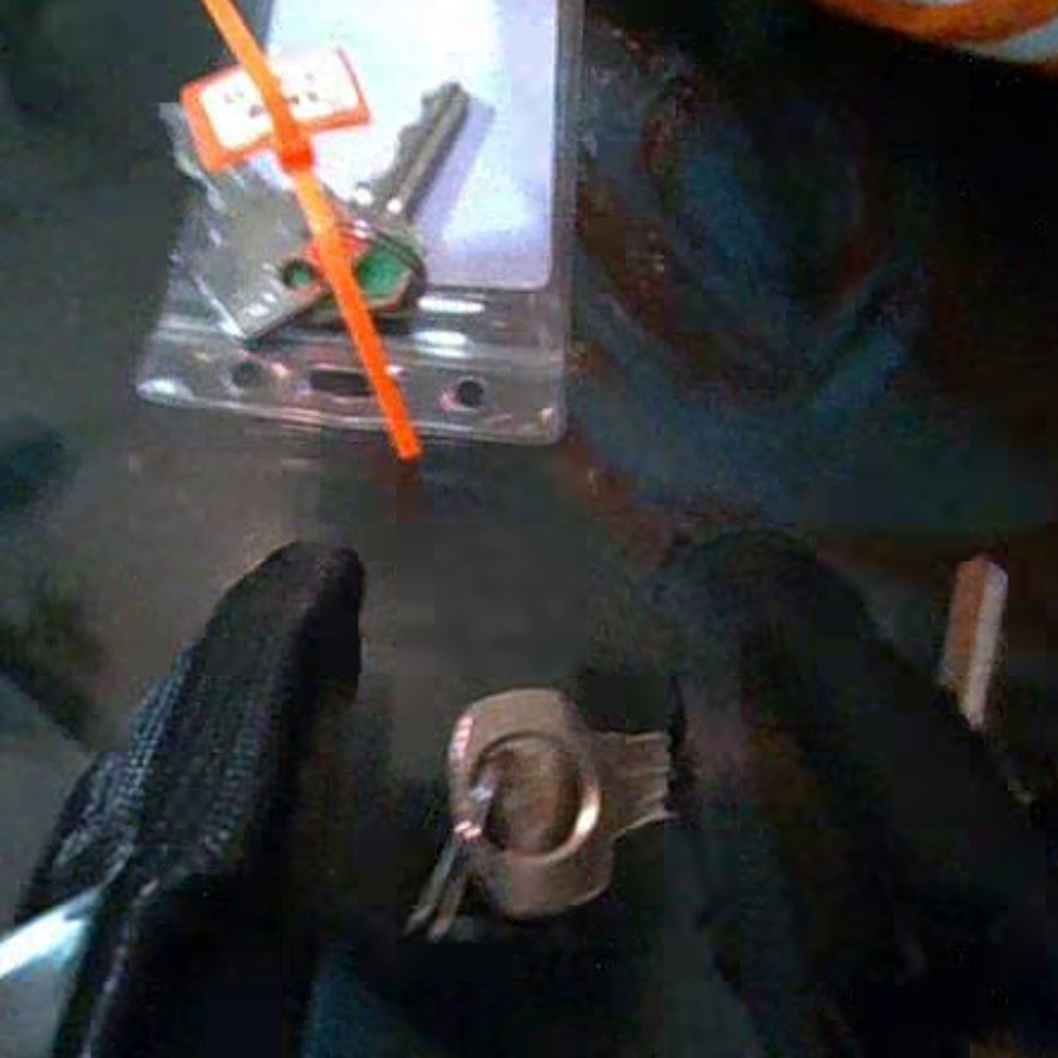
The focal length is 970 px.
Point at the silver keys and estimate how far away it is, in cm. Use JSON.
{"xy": [536, 806], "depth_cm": 11.6}
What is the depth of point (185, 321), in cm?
14.5
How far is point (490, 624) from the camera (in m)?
0.13
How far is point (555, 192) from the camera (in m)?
0.15
